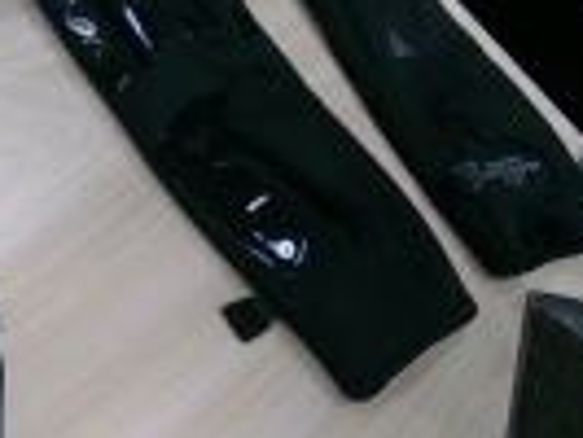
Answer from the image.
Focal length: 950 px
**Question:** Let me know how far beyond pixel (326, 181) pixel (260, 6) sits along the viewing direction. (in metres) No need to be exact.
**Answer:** 0.07

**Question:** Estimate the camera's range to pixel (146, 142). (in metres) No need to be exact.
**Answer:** 0.32

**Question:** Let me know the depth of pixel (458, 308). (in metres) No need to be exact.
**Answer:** 0.35

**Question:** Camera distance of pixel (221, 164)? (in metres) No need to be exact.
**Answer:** 0.34

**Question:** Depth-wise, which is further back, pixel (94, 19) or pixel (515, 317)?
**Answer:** pixel (515, 317)

